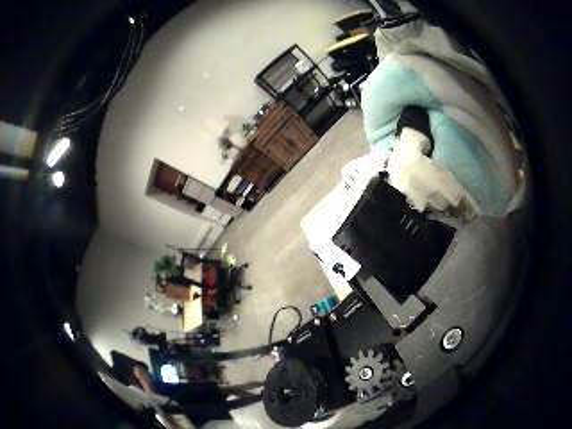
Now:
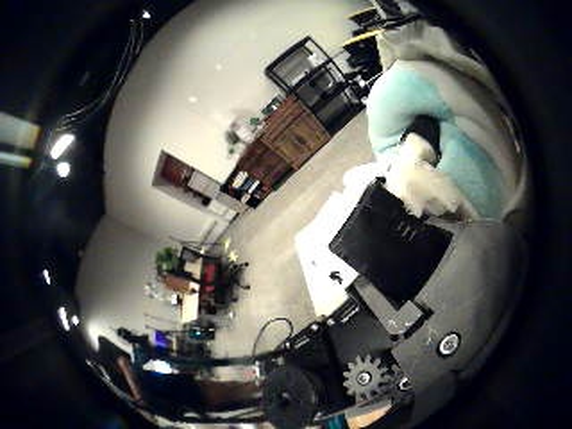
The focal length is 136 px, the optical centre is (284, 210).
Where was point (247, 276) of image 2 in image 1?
[248, 277]
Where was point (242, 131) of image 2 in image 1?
[235, 136]
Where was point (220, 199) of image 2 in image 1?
[215, 204]
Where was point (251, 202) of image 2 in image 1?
[245, 206]
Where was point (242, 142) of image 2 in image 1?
[235, 147]
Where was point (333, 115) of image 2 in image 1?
[319, 118]
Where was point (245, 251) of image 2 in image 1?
[244, 253]
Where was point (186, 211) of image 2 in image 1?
[181, 219]
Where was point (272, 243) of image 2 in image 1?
[270, 242]
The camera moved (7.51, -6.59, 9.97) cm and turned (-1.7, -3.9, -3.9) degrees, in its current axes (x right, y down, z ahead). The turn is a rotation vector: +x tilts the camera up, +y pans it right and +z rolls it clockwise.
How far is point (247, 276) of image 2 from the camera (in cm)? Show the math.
Match in image 1: (248, 277)
Lens distortion: small
With the camera's turn undone = (248, 277) rotated by (1.7, 3.9, 3.9) degrees = (254, 269)
Disparity in x = 254 − 247 = 7 px, too small to triangulate
Depth ≈ 195.2 cm
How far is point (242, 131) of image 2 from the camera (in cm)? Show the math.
Match in image 1: (235, 136)
Lens distortion: too large to triangulate
Depth ≈ 189.7 cm
